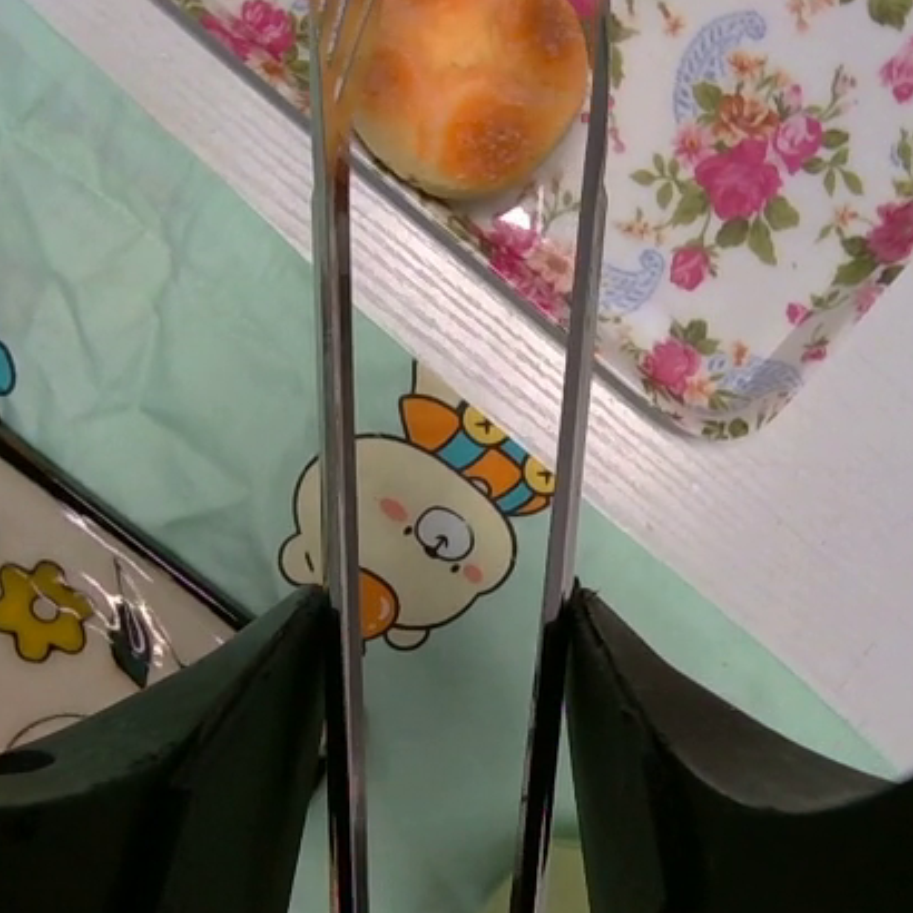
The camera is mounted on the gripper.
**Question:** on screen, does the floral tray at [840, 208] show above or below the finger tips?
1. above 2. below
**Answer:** 1.

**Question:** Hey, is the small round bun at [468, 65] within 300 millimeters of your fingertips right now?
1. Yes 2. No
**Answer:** 1.

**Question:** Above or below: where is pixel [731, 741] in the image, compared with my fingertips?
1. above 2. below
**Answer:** 2.

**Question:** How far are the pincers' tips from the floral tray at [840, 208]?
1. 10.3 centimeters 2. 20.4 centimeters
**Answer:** 2.

